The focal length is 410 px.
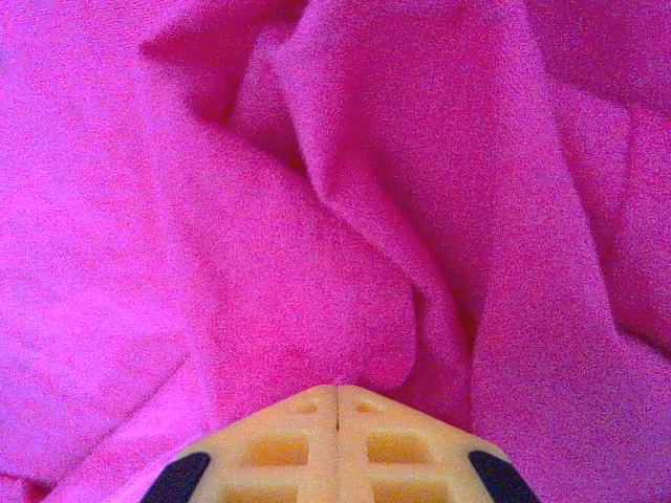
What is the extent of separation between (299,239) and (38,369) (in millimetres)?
200

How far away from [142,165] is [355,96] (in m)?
0.08

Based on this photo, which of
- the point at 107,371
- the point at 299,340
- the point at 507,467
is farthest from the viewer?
the point at 107,371

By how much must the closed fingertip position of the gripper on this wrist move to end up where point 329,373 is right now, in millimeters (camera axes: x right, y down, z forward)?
(-2, -1, 25)

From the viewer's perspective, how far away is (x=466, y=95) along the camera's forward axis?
0.10m

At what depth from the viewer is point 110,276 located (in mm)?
172

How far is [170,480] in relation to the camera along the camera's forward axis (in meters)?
0.06

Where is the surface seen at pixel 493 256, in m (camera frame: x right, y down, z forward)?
(0.042, 0.001, 0.107)

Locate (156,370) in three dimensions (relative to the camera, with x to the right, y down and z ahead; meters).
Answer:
(-0.080, 0.054, 0.189)

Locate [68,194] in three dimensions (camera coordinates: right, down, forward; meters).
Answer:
(-0.102, -0.023, 0.159)

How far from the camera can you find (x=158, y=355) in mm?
184

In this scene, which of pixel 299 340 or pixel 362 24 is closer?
pixel 362 24

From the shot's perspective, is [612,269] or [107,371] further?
[107,371]

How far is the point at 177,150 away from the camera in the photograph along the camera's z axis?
0.354 feet

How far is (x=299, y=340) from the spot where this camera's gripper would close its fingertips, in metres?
0.03

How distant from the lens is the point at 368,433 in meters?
0.07

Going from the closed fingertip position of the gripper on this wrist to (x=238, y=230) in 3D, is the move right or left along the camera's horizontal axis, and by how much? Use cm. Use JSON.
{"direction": "left", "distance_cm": 2.7}

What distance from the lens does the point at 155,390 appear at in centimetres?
19.6

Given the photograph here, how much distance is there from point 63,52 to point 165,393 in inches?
5.58

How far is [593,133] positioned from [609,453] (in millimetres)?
87

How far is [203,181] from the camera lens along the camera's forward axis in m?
0.11

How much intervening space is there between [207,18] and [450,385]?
119 millimetres

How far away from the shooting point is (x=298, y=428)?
7.1cm

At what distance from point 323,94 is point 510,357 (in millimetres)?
84

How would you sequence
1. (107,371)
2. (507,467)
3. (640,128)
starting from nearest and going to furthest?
(507,467)
(640,128)
(107,371)

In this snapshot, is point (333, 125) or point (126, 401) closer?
point (333, 125)

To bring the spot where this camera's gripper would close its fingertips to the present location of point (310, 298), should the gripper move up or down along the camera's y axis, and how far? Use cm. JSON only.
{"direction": "up", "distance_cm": 2.3}
